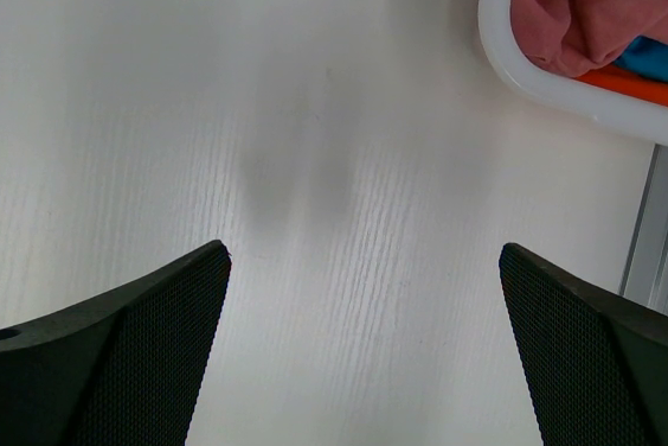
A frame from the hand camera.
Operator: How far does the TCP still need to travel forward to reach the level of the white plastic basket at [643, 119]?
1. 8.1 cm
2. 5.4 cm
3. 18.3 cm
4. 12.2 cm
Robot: 1.
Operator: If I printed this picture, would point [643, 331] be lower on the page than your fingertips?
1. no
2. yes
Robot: 2.
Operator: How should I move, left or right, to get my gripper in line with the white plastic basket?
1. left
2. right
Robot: 2.
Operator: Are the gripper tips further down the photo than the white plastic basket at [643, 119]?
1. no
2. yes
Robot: 2.
